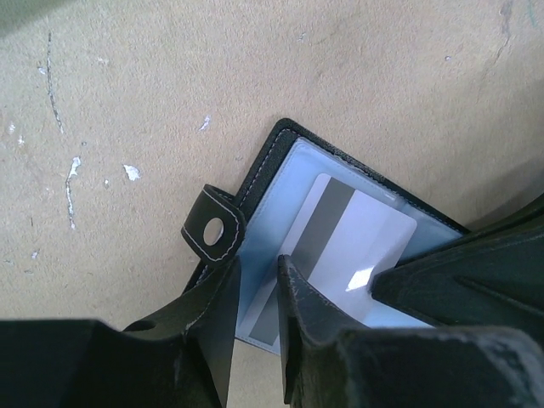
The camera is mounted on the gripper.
[INFO] fingertip-to-striped credit card distance: 0.043 m
[INFO] the card holder at <257, 216> forward offset from fingertips along the gripper's pointing direction: 0.014 m
